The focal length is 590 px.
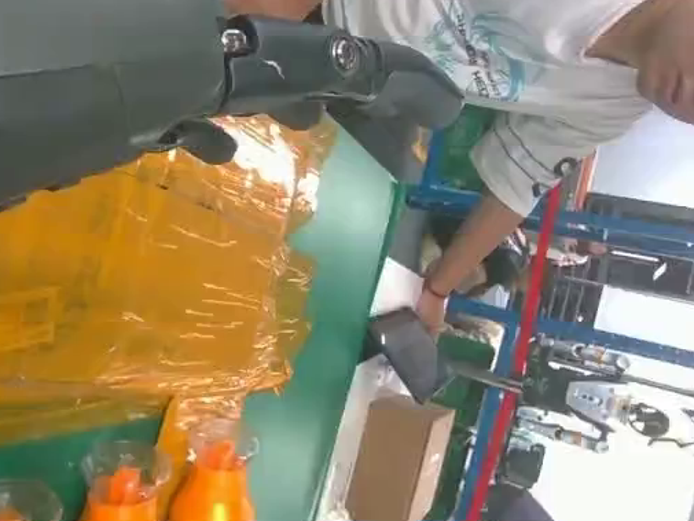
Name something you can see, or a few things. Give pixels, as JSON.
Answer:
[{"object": "sheet", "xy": [112, 264]}]

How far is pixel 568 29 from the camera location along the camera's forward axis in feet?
2.54

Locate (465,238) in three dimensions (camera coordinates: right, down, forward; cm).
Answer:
(23.5, -4.3, 118.6)

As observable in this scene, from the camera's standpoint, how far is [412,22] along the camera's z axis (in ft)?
2.83

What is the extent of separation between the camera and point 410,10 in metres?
0.85

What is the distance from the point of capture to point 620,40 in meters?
0.78

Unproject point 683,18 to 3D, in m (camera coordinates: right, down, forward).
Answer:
(0.398, -0.286, 0.711)

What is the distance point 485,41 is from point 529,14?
0.08 m

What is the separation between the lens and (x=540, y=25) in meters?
0.79

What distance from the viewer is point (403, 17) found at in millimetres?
859

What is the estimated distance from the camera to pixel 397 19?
86.4 cm

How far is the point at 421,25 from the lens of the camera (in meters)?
0.86
